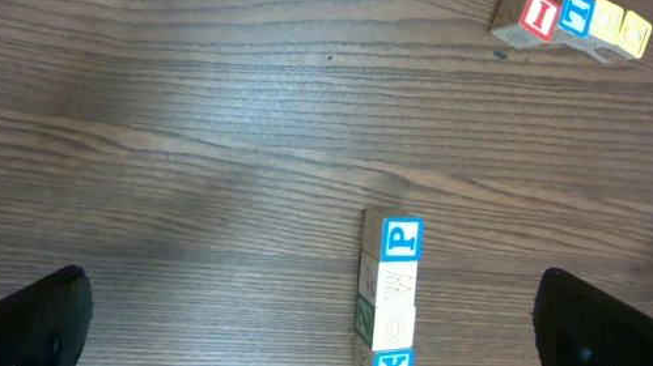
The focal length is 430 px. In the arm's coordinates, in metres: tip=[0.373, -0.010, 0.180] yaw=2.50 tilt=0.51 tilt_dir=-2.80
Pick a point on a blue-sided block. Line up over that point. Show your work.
Blue-sided block: pixel (576, 4)
Spot straight below the gripper: (218, 182)
Gap right in the picture ≈ 0.259 m
Gap up in the picture ≈ 0.130 m
Picture right, in the arm's axes = (cos(yaw), sin(yaw)) = (cos(2.50), sin(2.50)) = (-0.801, 0.598)
Picture up, in the arm's axes = (-sin(yaw), cos(yaw)) = (-0.598, -0.801)
Move = gap right × picture right + gap up × picture up = 0.259 × (-0.801, 0.598) + 0.130 × (-0.598, -0.801) = (-0.285, 0.051) m
New position = tip + move = (0.373, -0.010) + (-0.285, 0.051) = (0.088, 0.041) m
Distance to move = √((-0.285)² + 0.051²) = 0.290 m
Lined up already (within 0.02 m)? 0.290 ≥ 0.02, so no
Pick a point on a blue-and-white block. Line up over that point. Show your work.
Blue-and-white block: pixel (393, 229)
Spot straight below the gripper: (218, 182)
Gap right in the picture ≈ 0.110 m
Gap up in the picture ≈ -0.030 m
Picture right, in the arm's axes = (cos(yaw), sin(yaw)) = (cos(2.50), sin(2.50)) = (-0.801, 0.598)
Picture up, in the arm's axes = (-sin(yaw), cos(yaw)) = (-0.598, -0.801)
Move = gap right × picture right + gap up × picture up = 0.110 × (-0.801, 0.598) + (-0.030) × (-0.598, -0.801) = (-0.070, 0.090) m
New position = tip + move = (0.373, -0.010) + (-0.070, 0.090) = (0.303, 0.080) m
Distance to move = √((-0.070)² + 0.090²) = 0.114 m
Lined up already (within 0.02 m)? 0.114 ≥ 0.02, so no
